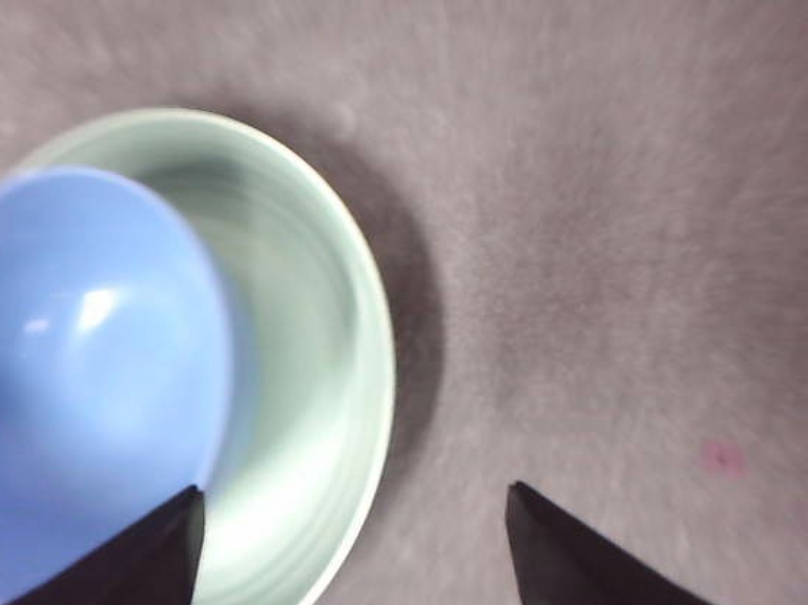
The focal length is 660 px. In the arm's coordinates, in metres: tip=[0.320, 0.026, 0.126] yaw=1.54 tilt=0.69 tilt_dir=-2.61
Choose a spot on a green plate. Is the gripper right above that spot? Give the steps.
Green plate: at (288, 510)
Spot straight below the gripper: (474, 496)
Gap right in the image: about -0.062 m
Gap up in the image: about -0.006 m
Image right, in the arm's axes = (cos(yaw), sin(yaw)) = (cos(1.54), sin(1.54)) = (0.031, 1.000)
Image up, in the arm's axes = (-sin(yaw), cos(yaw)) = (-1.000, 0.031)
Move = gap right * image right + gap up * image up = -0.062 * (0.031, 1.000) + (-0.006) * (-1.000, 0.031) = (0.004, -0.062) m
Target = tip + move = (0.320, 0.026) + (0.004, -0.062) = (0.324, -0.036) m
Distance to move = sqrt(0.004^2 + (-0.062)^2) = 0.062 m
Lined up (within 0.02 m)? 0.062 >= 0.02, so no
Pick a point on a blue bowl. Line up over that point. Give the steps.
Blue bowl: at (57, 382)
Spot straight below the gripper: (474, 496)
Gap right in the image: about -0.163 m
Gap up in the image: about 0.041 m
Image right, in the arm's axes = (cos(yaw), sin(yaw)) = (cos(1.54), sin(1.54)) = (0.031, 1.000)
Image up, in the arm's axes = (-sin(yaw), cos(yaw)) = (-1.000, 0.031)
Move = gap right * image right + gap up * image up = -0.163 * (0.031, 1.000) + 0.041 * (-1.000, 0.031) = (-0.046, -0.162) m
Target = tip + move = (0.320, 0.026) + (-0.046, -0.162) = (0.274, -0.136) m
Distance to move = sqrt((-0.046)^2 + (-0.162)^2) = 0.168 m
Already lined up (within 0.02 m)? 0.168 >= 0.02, so no
